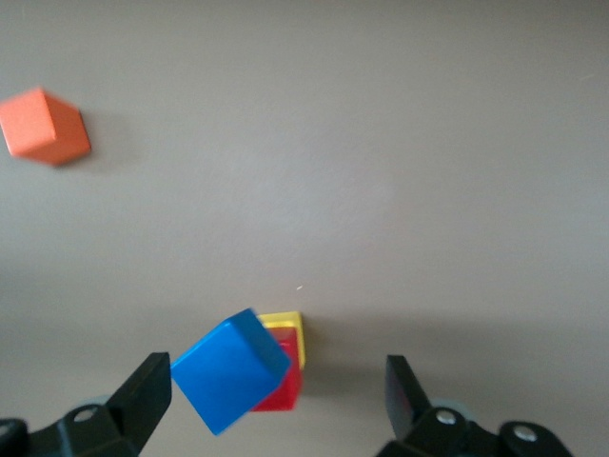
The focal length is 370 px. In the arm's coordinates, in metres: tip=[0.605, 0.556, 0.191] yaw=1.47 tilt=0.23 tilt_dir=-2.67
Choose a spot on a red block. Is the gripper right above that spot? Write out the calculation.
Red block: pixel (282, 400)
Spot straight below the gripper: (319, 307)
Offset right in the image ≈ -0.016 m
Offset up in the image ≈ -0.046 m
Image right, in the arm's axes = (cos(yaw), sin(yaw)) = (cos(1.47), sin(1.47)) = (0.101, 0.995)
Image up, in the arm's axes = (-sin(yaw), cos(yaw)) = (-0.995, 0.101)
Move = offset right × image right + offset up × image up = -0.016 × (0.101, 0.995) + (-0.046) × (-0.995, 0.101) = (0.044, -0.021) m
New position = tip + move = (0.605, 0.556) + (0.044, -0.021) = (0.649, 0.535) m
Distance to move = √(0.044² + (-0.021)²) = 0.049 m
Lined up (within 0.02 m)? 0.049 ≥ 0.02, so no
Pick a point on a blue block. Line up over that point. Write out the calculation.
Blue block: pixel (238, 364)
Spot straight below the gripper: (319, 307)
Offset right in the image ≈ -0.035 m
Offset up in the image ≈ -0.013 m
Image right, in the arm's axes = (cos(yaw), sin(yaw)) = (cos(1.47), sin(1.47)) = (0.101, 0.995)
Image up, in the arm's axes = (-sin(yaw), cos(yaw)) = (-0.995, 0.101)
Move = offset right × image right + offset up × image up = -0.035 × (0.101, 0.995) + (-0.013) × (-0.995, 0.101) = (0.009, -0.036) m
New position = tip + move = (0.605, 0.556) + (0.009, -0.036) = (0.614, 0.520) m
Distance to move = √(0.009² + (-0.036)²) = 0.037 m
Lined up to begin with (within 0.02 m)? 0.037 ≥ 0.02, so no
